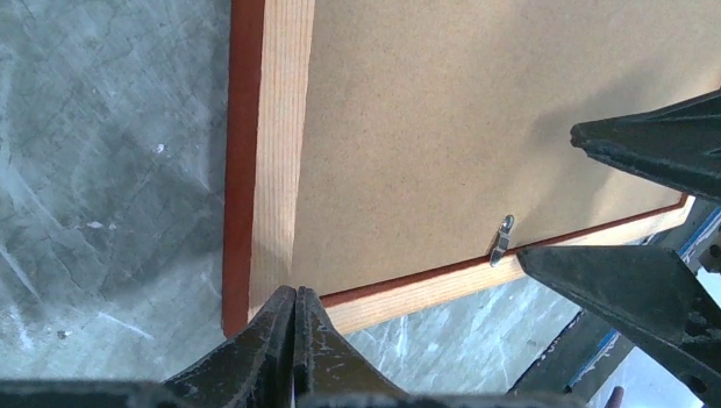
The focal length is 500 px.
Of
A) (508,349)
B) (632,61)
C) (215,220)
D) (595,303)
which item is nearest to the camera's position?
(215,220)

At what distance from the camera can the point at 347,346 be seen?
0.095 m

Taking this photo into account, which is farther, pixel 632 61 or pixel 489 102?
pixel 632 61

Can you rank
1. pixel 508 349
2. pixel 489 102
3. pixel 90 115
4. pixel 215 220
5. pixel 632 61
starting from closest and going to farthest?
pixel 90 115 < pixel 215 220 < pixel 489 102 < pixel 632 61 < pixel 508 349

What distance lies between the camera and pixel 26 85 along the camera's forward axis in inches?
4.29

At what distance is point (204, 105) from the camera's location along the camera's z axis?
0.138m

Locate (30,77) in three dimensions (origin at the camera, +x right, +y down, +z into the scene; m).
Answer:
(-0.075, -0.029, 0.109)

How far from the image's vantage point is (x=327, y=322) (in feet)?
0.355

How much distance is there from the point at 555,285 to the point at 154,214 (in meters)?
0.166

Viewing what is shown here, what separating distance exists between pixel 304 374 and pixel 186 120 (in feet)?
0.277

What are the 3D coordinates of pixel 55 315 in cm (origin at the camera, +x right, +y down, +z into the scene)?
(-8.4, 3.1, 12.9)

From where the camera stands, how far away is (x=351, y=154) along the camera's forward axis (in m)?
0.158

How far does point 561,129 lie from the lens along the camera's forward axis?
23.0cm

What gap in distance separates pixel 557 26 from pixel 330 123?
0.359ft

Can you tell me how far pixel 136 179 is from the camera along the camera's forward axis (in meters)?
0.132

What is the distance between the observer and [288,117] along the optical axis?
5.21 inches

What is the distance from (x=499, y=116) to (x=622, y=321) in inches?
3.82

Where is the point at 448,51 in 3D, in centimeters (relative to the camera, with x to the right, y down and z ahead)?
(2.8, -5.0, 17.0)

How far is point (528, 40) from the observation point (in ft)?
0.639

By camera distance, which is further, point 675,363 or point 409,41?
point 675,363

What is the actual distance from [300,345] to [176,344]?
8.2 cm

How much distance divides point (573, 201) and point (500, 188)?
66 millimetres

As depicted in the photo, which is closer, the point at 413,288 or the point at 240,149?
the point at 240,149
